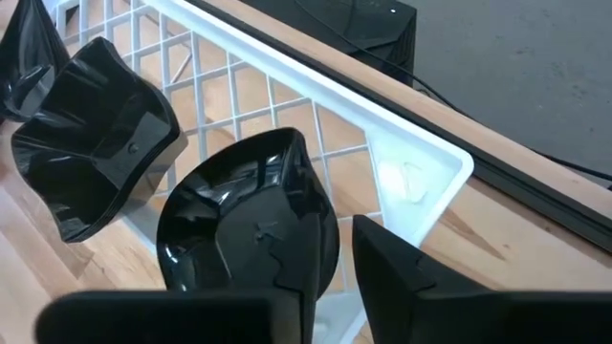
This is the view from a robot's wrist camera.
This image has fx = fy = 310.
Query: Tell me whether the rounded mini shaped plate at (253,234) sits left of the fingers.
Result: Yes
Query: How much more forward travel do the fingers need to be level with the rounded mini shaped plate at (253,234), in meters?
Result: About 0.025 meters
